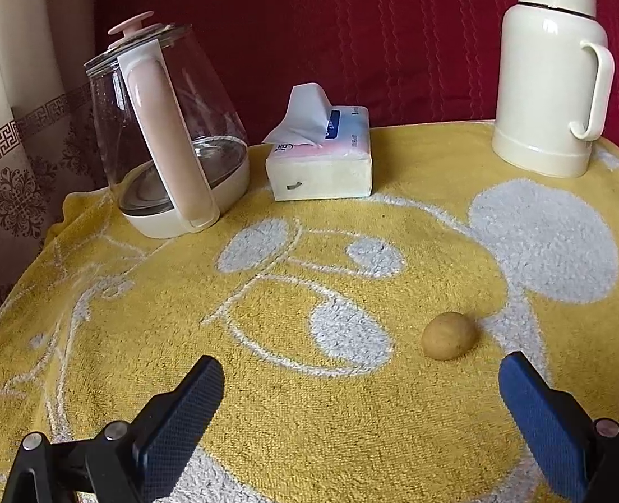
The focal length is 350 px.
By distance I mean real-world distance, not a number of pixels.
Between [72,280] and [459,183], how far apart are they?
1.276 feet

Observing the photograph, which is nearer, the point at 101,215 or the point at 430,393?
the point at 430,393

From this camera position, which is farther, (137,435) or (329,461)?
(329,461)

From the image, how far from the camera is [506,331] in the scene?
17.3 cm

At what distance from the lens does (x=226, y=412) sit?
0.170 metres

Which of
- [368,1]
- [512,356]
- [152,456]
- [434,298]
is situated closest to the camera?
[152,456]

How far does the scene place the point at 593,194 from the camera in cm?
25.2

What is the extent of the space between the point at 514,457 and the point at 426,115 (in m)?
0.781

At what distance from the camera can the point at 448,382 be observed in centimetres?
16.0

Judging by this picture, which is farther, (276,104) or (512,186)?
(276,104)

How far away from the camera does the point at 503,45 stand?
0.276m

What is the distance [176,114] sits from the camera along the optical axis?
0.680ft

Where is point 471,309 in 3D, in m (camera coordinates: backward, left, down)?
(-0.192, -0.098, 0.035)

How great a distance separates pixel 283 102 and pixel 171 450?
0.803 metres

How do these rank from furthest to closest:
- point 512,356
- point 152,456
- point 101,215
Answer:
point 101,215, point 512,356, point 152,456

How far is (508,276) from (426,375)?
0.313ft

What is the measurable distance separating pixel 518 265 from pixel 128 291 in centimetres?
29.9

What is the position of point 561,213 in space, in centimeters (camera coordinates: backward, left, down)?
(-23.9, -21.6, -3.5)

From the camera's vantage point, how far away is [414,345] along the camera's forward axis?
18.2 centimetres

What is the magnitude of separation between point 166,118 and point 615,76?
1.104 m

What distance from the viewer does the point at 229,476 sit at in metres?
0.142

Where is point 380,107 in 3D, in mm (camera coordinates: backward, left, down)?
(-752, -160, -340)

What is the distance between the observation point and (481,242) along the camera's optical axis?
0.232 m
